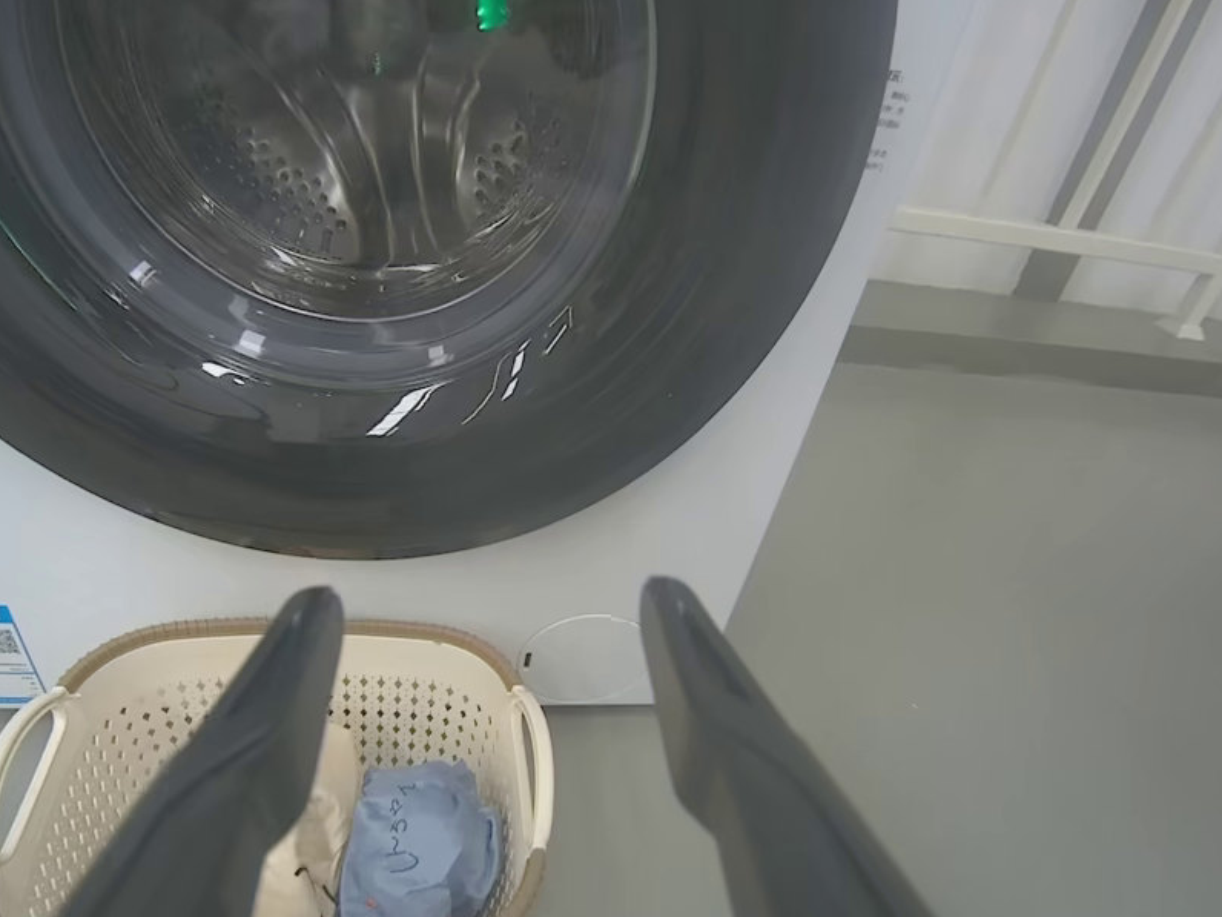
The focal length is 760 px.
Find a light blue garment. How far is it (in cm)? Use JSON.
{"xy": [421, 860], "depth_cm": 41.0}
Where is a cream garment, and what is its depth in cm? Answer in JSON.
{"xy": [304, 860], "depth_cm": 43.3}
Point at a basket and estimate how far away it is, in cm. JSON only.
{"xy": [433, 704], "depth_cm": 53.1}
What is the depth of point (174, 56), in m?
0.36
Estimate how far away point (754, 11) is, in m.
0.31
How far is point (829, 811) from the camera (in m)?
0.07
